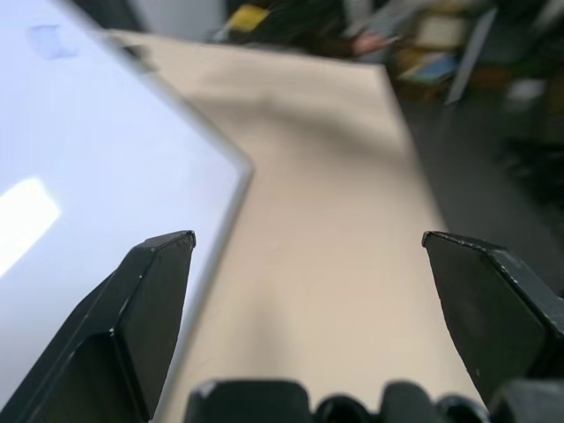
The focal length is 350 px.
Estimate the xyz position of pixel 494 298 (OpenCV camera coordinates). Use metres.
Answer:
(0.044, 0.018, 0.071)

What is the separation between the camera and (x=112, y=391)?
0.061m

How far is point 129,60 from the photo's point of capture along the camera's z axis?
0.239 m

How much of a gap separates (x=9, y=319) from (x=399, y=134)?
0.376 metres

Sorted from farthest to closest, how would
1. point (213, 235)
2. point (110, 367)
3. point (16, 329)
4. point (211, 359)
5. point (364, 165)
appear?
1. point (364, 165)
2. point (213, 235)
3. point (211, 359)
4. point (16, 329)
5. point (110, 367)

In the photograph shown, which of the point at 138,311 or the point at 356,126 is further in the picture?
the point at 356,126

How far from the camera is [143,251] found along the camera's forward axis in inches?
2.98

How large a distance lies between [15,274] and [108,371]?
0.312 feet

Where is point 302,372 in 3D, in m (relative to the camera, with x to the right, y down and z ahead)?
(0.010, 0.077, 0.167)

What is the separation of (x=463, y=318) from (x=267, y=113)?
1.118ft

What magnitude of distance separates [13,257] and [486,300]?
0.155 meters

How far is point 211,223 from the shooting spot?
21.1 cm

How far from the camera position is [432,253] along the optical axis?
101 millimetres

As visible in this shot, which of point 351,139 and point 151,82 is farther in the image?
point 351,139

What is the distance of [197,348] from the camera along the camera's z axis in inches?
6.68

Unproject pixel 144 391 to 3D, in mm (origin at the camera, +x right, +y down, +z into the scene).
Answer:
(-26, 34, 66)

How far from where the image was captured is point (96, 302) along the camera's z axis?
6.3 cm

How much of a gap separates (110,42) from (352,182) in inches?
8.28

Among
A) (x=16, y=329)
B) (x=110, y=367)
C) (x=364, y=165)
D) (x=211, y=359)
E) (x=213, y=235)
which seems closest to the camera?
(x=110, y=367)

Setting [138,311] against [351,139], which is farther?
[351,139]

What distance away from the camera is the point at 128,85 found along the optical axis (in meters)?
0.225

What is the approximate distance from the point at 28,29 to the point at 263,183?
17.5 cm

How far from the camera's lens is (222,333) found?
6.97 inches
